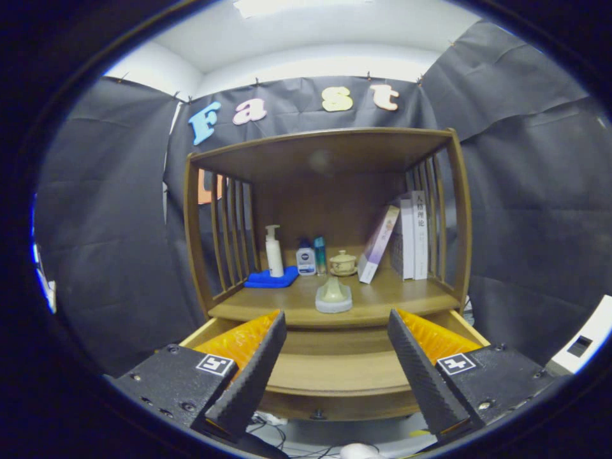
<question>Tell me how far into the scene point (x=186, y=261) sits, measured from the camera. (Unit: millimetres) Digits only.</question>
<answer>1069</answer>
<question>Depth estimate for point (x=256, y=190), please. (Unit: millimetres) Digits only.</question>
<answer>709</answer>
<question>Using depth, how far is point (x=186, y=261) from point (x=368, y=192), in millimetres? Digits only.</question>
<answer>1085</answer>
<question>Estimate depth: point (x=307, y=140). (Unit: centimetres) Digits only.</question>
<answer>34.2</answer>
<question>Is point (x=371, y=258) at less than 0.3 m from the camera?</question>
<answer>no</answer>
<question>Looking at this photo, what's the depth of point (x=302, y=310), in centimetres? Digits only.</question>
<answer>38.9</answer>
